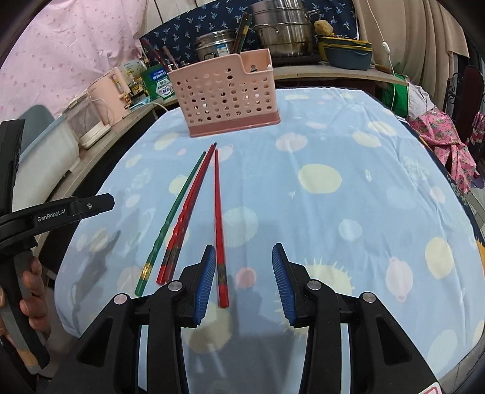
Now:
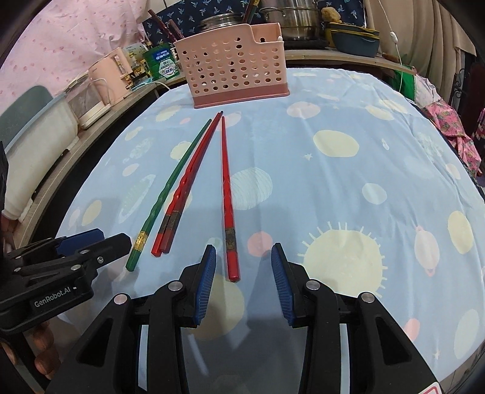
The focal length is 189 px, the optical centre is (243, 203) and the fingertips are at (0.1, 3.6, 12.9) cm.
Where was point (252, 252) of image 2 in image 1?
[240, 284]
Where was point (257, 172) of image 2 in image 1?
[245, 211]
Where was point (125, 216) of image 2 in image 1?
[131, 248]
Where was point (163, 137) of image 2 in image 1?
[162, 168]
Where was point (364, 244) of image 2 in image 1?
[336, 277]
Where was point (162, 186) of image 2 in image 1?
[162, 221]
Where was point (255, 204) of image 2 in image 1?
[243, 242]
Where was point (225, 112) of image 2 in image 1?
[218, 144]
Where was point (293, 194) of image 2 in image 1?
[276, 232]
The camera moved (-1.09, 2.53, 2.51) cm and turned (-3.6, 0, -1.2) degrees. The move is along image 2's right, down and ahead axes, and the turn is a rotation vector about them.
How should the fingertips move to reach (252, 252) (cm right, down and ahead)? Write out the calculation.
Match in image 1: (240, 284)
Lens distortion: too large to triangulate
Depth ~ 13.0 cm
Right of the camera = (x - centre x) * depth / focal length = (252 - 243) * 13.0 / 189 = 0.6 cm
Down from the camera = (y - centre y) * depth / focal length = (252 - 203) * 13.0 / 189 = 3.4 cm
From the fingertips = (right, down, depth) - fingertips = (0.6, 3.4, 13.0) - (0.1, 3.6, 12.9) = (0.5, -0.2, 0.1) cm
Is that point where the fingertips would close? yes
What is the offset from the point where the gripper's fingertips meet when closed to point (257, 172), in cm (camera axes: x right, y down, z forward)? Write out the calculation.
Match in image 1: (245, 211)
Lens distortion: small
Corrected for the turn = (245, 211) rotated by (3.6, 0, 1.2) degrees = (245, 199)
Shift in y = 199 - 172 = 27 px
Pixels from centre = 199 - 203 = -4 px
Depth = (focal length * move down - pixels from centre * move ahead) / shift = (189 * 2.53 - (-4) * 2.51) / 27 = (478.17 - (-10.04)) / 27 = 488.21 / 27 = 18.1 cm
Right of the camera = (x - centre x) * depth / focal length = (257 - 243) * 18.1 / 189 = 1.3 cm
Down from the camera = (y - centre y) * depth / focal length = (172 - 203) * 18.1 / 189 = -3.0 cm
From the fingertips = (right, down, depth) - fingertips = (1.3, -3.0, 18.1) - (0.1, 3.6, 12.9) = (1.2, -6.6, 5.2) cm
Is that point where the fingertips would close? no
